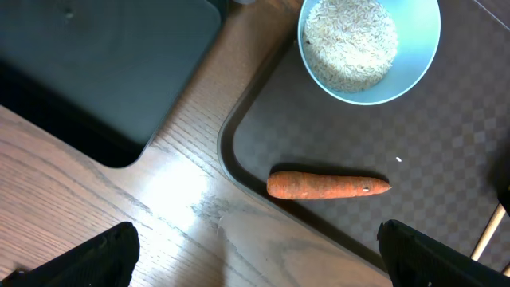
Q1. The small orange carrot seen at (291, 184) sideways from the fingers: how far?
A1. 34 millimetres right.

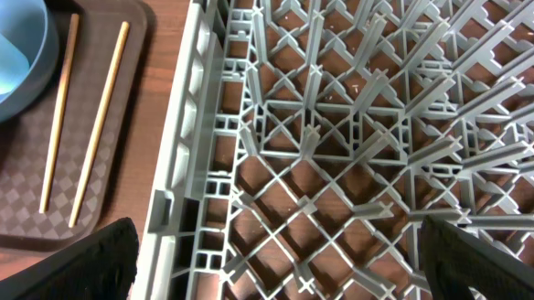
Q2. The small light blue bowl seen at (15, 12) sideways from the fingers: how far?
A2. 311 millimetres left.

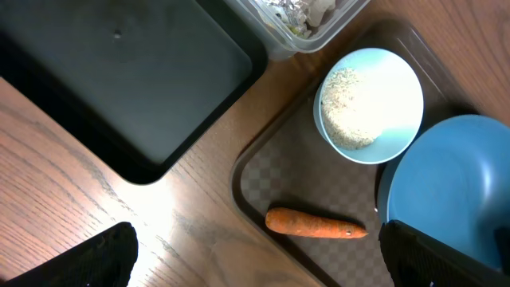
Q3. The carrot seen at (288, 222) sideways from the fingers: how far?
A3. 34 millimetres right.

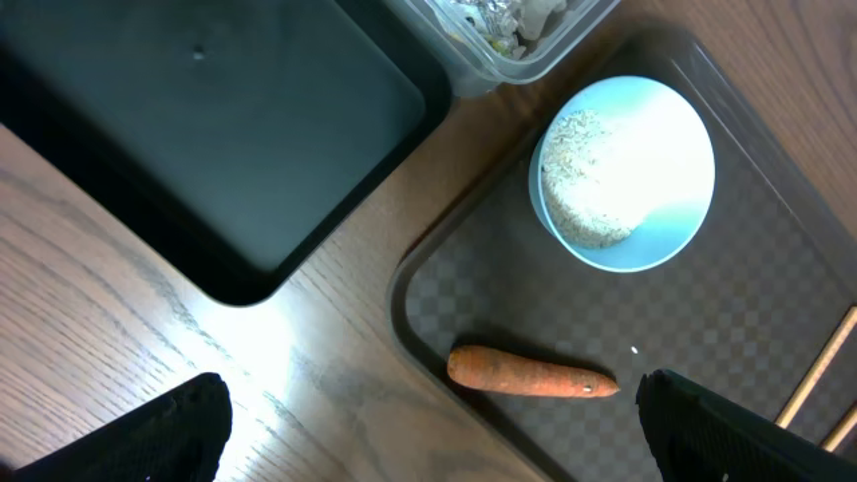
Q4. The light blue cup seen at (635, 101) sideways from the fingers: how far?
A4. 133 millimetres right.

